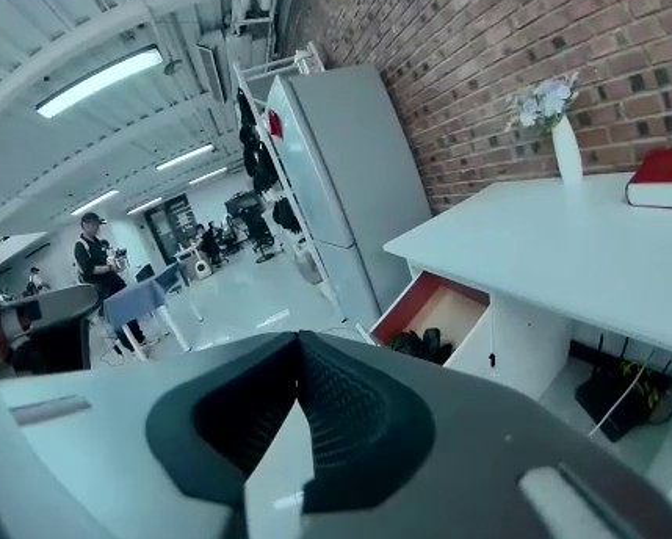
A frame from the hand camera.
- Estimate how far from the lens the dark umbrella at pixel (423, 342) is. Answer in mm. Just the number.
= 661
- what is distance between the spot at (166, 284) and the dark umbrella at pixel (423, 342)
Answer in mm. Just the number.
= 2388
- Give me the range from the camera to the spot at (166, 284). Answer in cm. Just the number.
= 207
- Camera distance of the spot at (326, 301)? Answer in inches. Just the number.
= 84
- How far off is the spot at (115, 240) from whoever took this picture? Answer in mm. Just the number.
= 3640
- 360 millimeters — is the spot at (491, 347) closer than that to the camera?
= no
